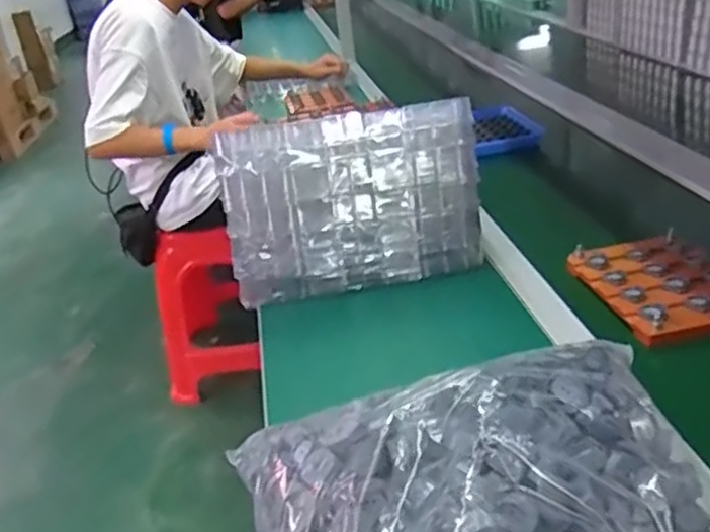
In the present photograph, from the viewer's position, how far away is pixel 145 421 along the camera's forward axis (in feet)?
5.820

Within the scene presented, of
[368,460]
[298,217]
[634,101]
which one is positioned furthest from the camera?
[634,101]

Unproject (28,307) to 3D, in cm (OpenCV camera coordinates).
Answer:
(-99.0, 12.7, 213.4)

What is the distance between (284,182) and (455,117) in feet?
0.674

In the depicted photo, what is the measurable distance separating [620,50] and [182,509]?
4.804ft

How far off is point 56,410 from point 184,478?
1.767ft

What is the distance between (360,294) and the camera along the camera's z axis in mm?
843

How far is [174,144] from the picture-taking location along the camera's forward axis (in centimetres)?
140.4

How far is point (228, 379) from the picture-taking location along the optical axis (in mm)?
1759

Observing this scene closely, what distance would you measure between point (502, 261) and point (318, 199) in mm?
233

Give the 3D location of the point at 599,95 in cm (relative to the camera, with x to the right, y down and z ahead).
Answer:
(67.4, -47.1, 194.1)

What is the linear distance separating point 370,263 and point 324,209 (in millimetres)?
87

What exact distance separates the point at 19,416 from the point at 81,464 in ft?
0.804

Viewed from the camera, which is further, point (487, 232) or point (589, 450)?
point (487, 232)

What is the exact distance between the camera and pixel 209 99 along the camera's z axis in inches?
66.32

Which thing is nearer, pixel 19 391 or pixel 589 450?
pixel 589 450

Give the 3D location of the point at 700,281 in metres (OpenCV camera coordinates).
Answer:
(0.370, 0.017, 0.752)

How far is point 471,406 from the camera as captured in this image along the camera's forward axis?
18.55 inches

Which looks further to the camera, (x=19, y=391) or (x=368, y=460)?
(x=19, y=391)

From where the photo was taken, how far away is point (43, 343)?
2021 mm

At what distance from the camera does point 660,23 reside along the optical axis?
1580mm

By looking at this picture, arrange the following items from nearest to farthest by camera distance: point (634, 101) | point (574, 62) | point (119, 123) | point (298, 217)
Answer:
point (298, 217) → point (119, 123) → point (634, 101) → point (574, 62)

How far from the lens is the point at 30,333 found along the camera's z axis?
80.74 inches
